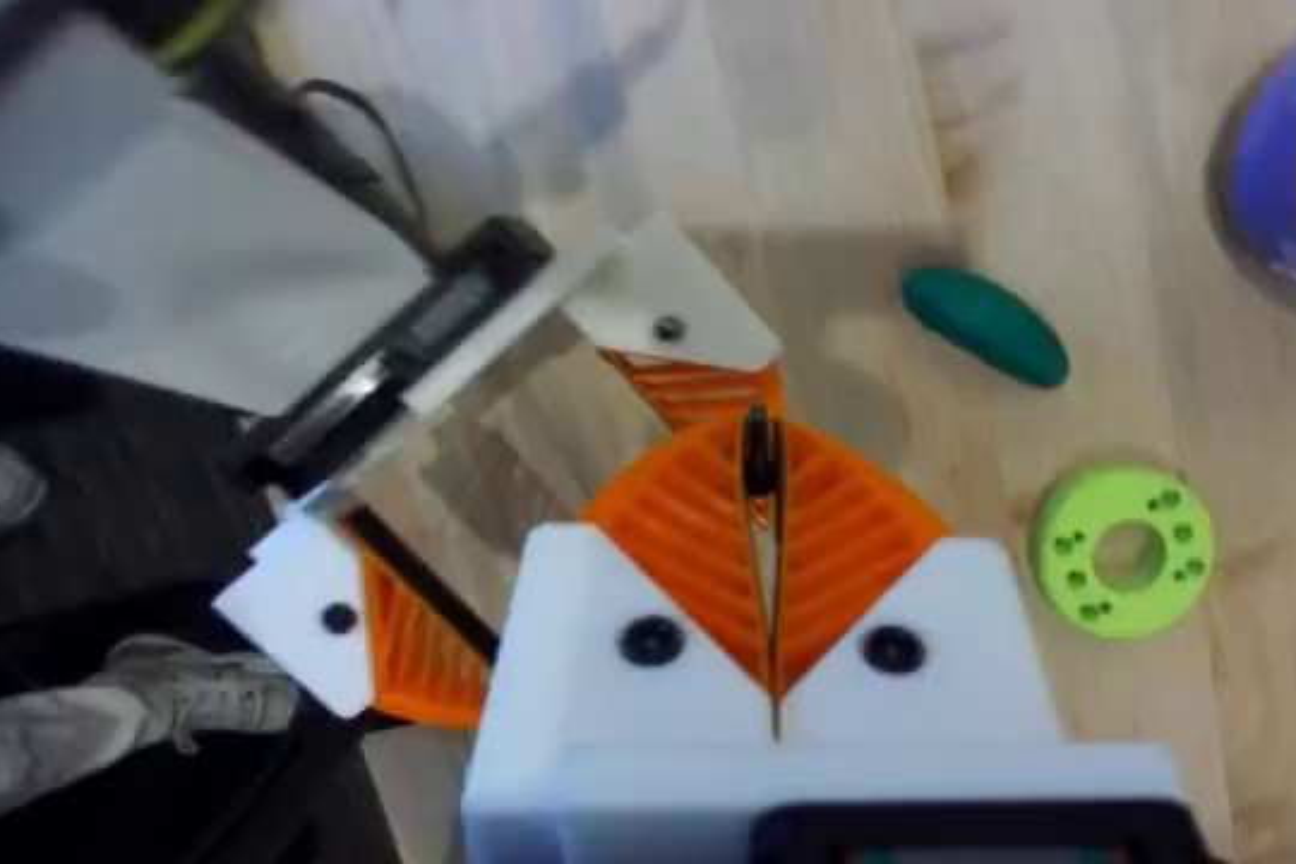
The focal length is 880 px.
Operator: Determine the length of the vegetable. No need to be exact.
Robot: 9 centimeters
Operator: how wide would u say the vegetable is
No need to be exact.
Robot: 3 centimeters
Operator: In the actual world, the bucket @ (1290, 169) is how far from the vegetable @ (982, 325)? No need to be exact.
Robot: 13 centimeters
